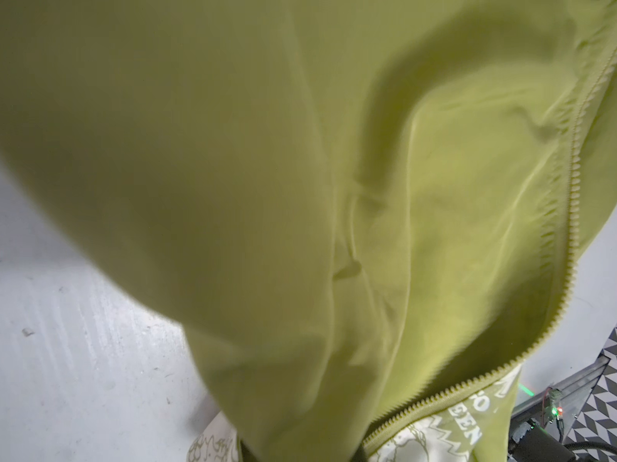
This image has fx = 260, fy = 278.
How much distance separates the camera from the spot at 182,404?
0.142 m

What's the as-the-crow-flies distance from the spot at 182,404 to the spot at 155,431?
0.018 m

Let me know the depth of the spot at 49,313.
0.102 m

